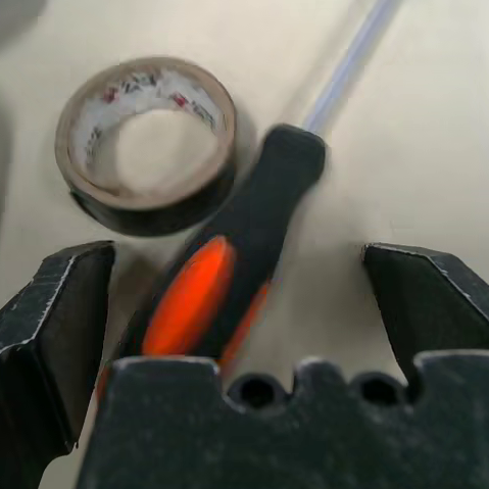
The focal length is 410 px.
Before I pick it up, is the tape roll wider than 20 millimetres? Answer yes or no.
=> yes
The screwdriver at [200, 310] to the tape roll at [137, 87], how far?
=> 69 millimetres
